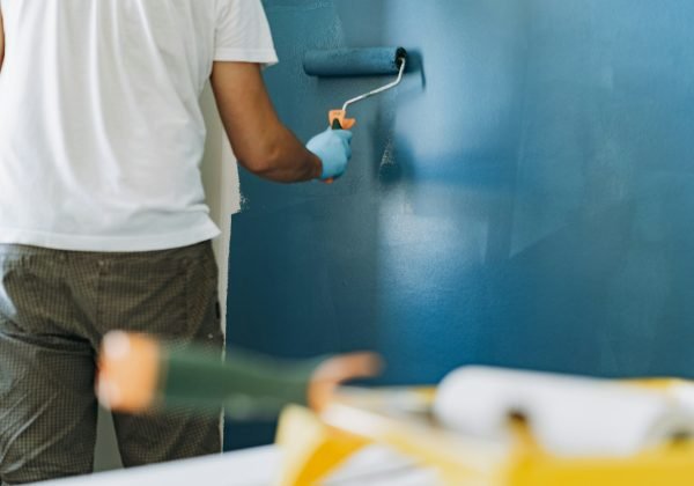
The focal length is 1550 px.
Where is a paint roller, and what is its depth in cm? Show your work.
Pixel: (355, 68)
Opposite edges: (308, 74), (406, 58)
Size in the image = sqrt((406 - 308)^2 + (74 - 58)^2) = 99 px
Physical size: about 18.6 cm
Distance = focal length * physical size / size in the image = 1550 * 18.6 / 99 = 291.2 cm
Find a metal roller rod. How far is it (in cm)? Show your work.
Pixel: (378, 89)
Opposite edges: (342, 110), (406, 64)
Size in the image = sqrt((406 - 342)^2 + (110 - 64)^2) = 79 px
Physical size: about 14.4 cm
Distance = focal length * physical size / size in the image = 1550 * 14.4 / 79 = 282.5 cm
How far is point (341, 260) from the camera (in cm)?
301.7
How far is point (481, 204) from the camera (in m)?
2.796
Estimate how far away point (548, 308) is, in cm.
271.8
